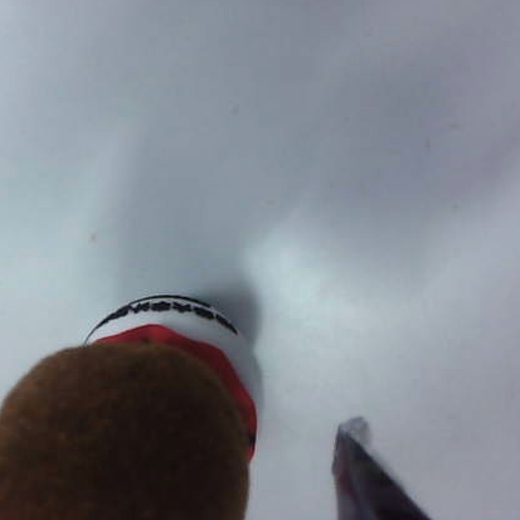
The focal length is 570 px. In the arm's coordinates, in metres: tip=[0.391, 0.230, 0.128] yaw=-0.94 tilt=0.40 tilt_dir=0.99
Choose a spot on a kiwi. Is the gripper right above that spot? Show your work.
Kiwi: at (111, 432)
Going straight down, the gripper lands at: (132, 438)
Offset right in the picture ~ -0.003 m
Offset up in the picture ~ 0.003 m
Picture right, in the arm's axes = (cos(yaw), sin(yaw)) = (cos(-0.94), sin(-0.94)) = (0.590, -0.808)
Picture up, in the arm's axes = (-sin(yaw), cos(yaw)) = (0.808, 0.590)
Move = offset right * picture right + offset up * picture up = -0.003 * (0.590, -0.808) + 0.003 * (0.808, 0.590) = (0.001, 0.004) m
New position = tip + move = (0.391, 0.230) + (0.001, 0.004) = (0.392, 0.234) m
Distance to move = sqrt(0.001**2 + 0.004**2) = 0.004 m
Lined up (within 0.02 m)? 0.004 < 0.02, so yes
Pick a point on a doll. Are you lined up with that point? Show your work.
Doll: at (238, 349)
Going straight down, the gripper lands at: (132, 438)
Offset right in the picture ~ 0.012 m
Offset up in the picture ~ -0.015 m, ignoring height (the point only appears above the landing spot because of the viewpoint)
Picture right, in the arm's axes = (cos(yaw), sin(yaw)) = (cos(-0.94), sin(-0.94)) = (0.590, -0.808)
Picture up, in the arm's axes = (-sin(yaw), cos(yaw)) = (0.808, 0.590)
Move = offset right * picture right + offset up * picture up = 0.012 * (0.590, -0.808) + (-0.015) * (0.808, 0.590) = (-0.005, -0.019) m
New position = tip + move = (0.391, 0.230) + (-0.005, -0.019) = (0.386, 0.211) m
Distance to move = sqrt((-0.005)**2 + (-0.019)**2) = 0.01965 m
Lined up (within 0.02 m)? 0.01965 < 0.02, so yes
